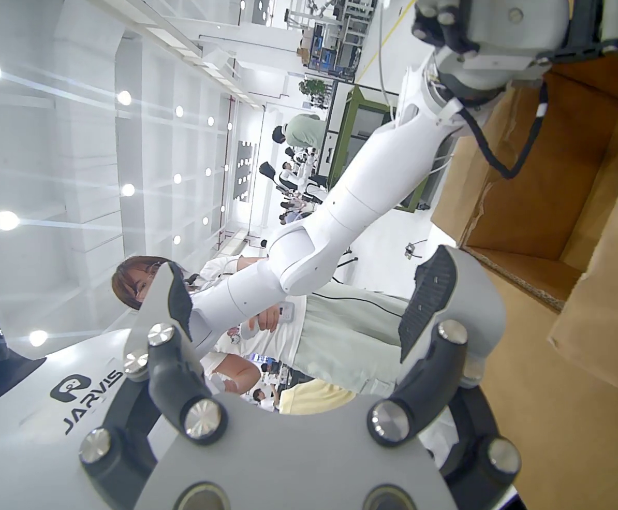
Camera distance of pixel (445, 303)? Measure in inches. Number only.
3.1
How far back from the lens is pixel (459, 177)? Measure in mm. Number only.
342
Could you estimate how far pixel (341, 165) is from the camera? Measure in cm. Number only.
164.0
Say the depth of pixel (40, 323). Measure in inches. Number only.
131.3
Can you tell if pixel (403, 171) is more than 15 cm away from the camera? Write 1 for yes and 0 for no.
1
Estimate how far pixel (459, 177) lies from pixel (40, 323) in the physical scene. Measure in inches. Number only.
206.1
